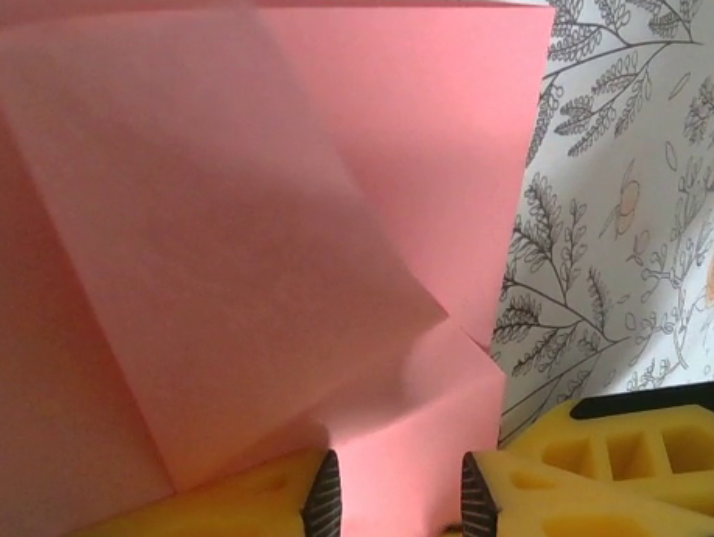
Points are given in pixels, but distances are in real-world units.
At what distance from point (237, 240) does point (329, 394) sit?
30 millimetres

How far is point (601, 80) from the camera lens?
0.376 feet

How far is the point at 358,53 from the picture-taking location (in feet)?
0.230

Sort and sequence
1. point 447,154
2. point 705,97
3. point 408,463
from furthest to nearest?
point 705,97, point 408,463, point 447,154

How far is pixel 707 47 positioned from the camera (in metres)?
0.144

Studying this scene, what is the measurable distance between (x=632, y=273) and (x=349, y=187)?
4.39 inches

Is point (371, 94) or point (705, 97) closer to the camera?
point (371, 94)

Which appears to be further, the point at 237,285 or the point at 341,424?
the point at 341,424

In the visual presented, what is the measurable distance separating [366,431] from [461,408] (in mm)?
25

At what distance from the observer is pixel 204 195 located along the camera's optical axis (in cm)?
6.4

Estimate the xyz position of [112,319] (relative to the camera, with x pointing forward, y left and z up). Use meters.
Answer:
(0.062, 0.024, -0.005)

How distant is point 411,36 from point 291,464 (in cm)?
5.9

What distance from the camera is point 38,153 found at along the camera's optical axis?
5.2 centimetres

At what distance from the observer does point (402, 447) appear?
10.4 cm

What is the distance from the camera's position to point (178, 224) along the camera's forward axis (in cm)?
6.3

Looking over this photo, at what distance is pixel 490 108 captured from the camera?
0.293ft

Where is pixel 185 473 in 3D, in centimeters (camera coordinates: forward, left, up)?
(7.6, 2.1, -2.5)

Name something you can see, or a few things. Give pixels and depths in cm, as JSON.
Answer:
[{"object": "paper", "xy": [246, 224], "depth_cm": 6.8}]
